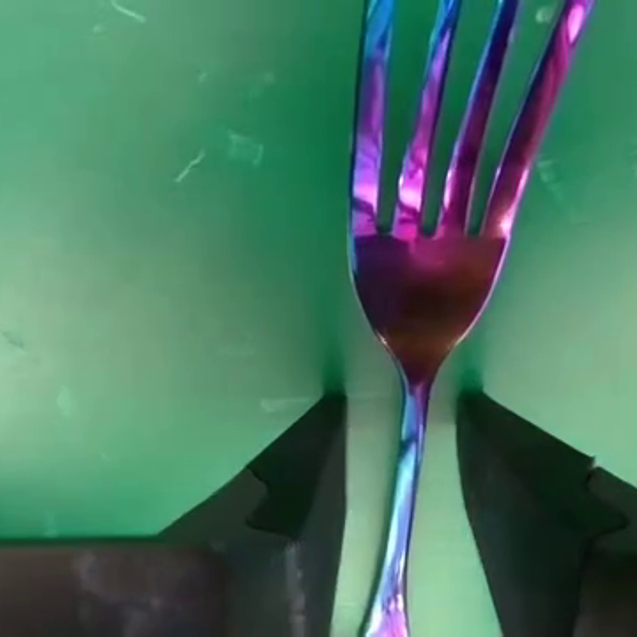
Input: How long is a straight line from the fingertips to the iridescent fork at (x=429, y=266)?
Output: Approximately 1.3 in.
